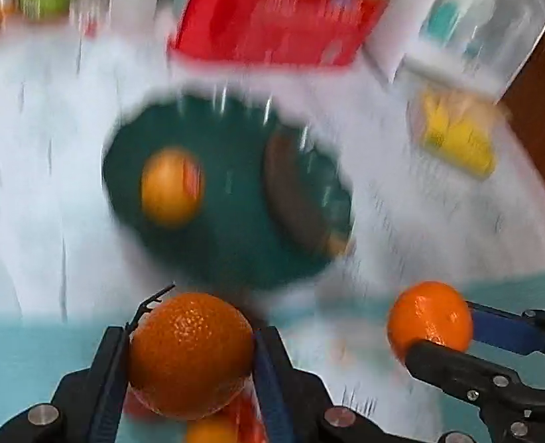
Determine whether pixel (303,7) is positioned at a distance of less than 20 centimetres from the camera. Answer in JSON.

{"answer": false}

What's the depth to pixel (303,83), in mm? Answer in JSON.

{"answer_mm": 546}

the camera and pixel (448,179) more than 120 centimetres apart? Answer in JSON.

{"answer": false}

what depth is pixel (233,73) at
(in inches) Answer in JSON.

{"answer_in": 19.9}

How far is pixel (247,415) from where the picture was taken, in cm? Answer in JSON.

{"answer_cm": 26.1}

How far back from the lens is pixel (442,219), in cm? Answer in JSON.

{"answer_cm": 48.9}

